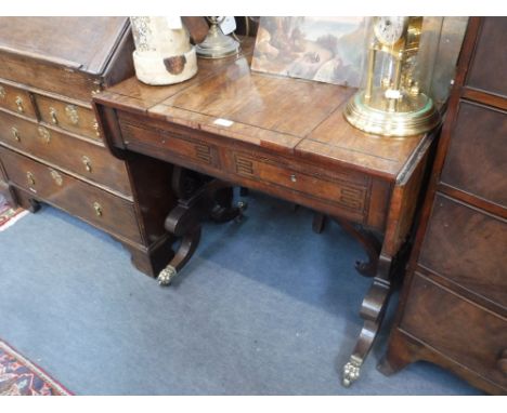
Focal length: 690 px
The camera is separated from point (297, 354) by 2.15 m.
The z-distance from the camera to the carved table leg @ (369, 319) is 2.00 m.
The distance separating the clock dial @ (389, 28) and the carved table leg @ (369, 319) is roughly 0.85 m.
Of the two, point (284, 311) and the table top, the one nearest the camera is the table top.
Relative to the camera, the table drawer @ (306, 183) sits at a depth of 1.69 m.
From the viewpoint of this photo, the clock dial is 1.57 m away.
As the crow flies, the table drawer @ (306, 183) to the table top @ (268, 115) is 0.21 m.
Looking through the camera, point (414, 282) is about 1.78 m away.
